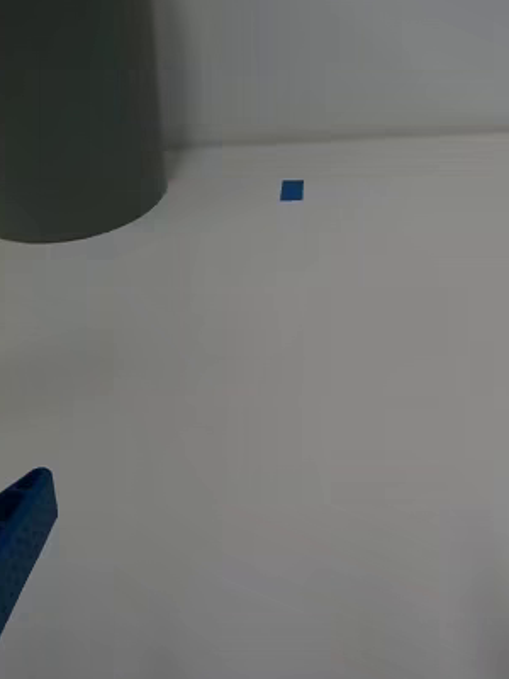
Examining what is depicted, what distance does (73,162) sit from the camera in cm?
48.7

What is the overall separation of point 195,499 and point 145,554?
0.034 metres

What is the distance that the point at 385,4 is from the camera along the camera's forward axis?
561 millimetres

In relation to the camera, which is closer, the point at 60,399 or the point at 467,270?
the point at 60,399

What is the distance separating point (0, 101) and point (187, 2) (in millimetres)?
215

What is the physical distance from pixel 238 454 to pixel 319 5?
1.385 ft

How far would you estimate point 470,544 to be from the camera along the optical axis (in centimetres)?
28.9

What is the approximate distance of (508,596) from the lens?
0.882 ft

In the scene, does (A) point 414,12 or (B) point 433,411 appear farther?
(A) point 414,12

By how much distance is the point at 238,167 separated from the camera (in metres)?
0.613

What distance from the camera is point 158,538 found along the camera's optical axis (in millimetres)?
307

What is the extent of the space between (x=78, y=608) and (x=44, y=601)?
0.62 inches

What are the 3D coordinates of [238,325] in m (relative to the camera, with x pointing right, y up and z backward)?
(-0.010, 0.010, -0.425)

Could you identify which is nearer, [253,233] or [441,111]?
[253,233]

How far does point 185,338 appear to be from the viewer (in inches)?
16.49

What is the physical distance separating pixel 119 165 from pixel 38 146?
2.44 inches

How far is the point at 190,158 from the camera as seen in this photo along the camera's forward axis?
63.9 cm

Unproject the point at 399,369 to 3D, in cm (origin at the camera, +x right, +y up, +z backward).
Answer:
(8.3, -1.7, -38.0)

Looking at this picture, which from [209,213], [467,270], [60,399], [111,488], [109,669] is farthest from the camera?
[209,213]

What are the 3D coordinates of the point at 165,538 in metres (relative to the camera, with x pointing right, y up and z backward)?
(-0.039, -0.088, -0.306)

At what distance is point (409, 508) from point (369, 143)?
16.74 inches

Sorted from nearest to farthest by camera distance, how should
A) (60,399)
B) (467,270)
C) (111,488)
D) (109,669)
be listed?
(109,669)
(111,488)
(60,399)
(467,270)

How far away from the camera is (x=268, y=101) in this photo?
62.7 cm
